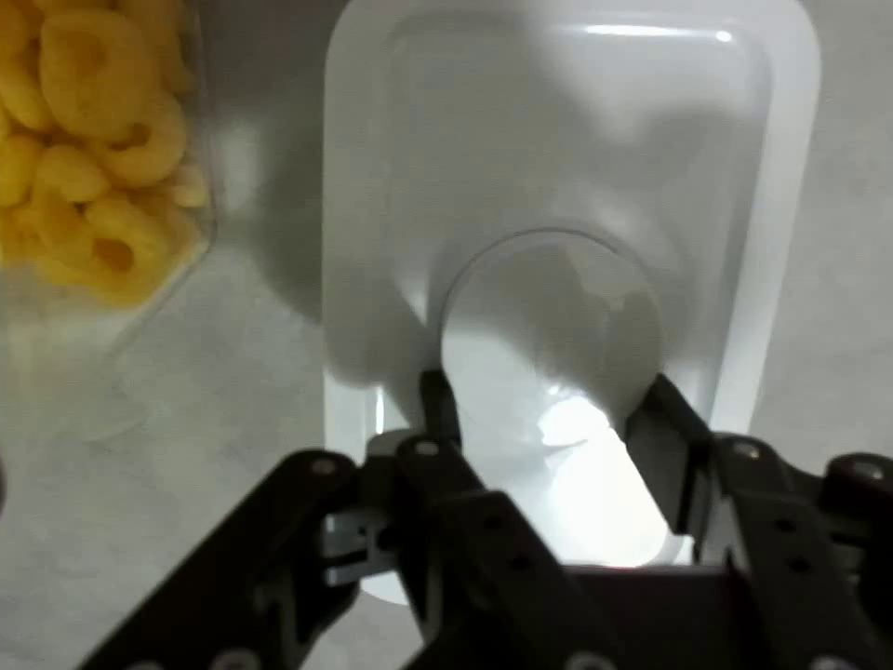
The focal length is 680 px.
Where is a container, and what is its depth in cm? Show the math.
Location: (592, 124)
Edges: (322, 278), (779, 283)
Apparent size = sqrt((779 - 322)^2 + (283 - 278)^2) = 457 px
Physical size: about 10.8 cm
Distance from the camera = focal length * physical size / apparent size = 680 * 10.8 / 457 = 16.1 cm
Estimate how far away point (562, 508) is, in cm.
18.2
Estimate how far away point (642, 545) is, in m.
0.189
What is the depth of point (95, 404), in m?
0.297
